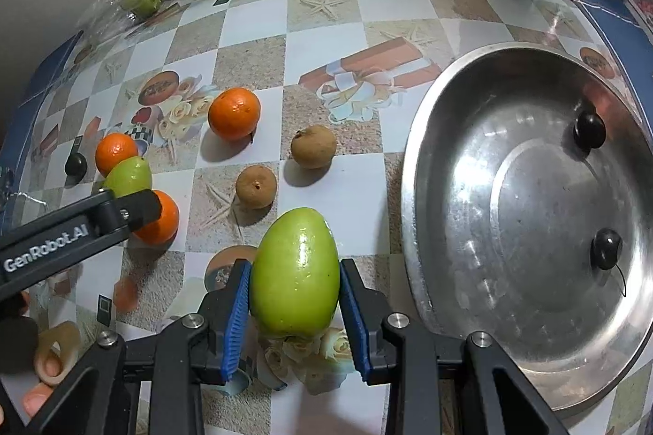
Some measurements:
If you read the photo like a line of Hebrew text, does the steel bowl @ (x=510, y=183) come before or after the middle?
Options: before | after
before
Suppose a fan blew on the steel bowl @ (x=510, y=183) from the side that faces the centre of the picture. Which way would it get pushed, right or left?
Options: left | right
right
